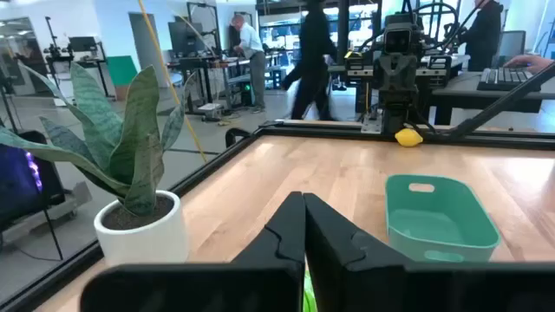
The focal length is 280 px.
In this photo, of the point at [236, 131] and the point at [449, 216], the more distant one is the point at [236, 131].
The depth of the point at [80, 19] is 4.739 m.
The point at [180, 253] and the point at [369, 51] differ in depth, and the closer of them is the point at [180, 253].
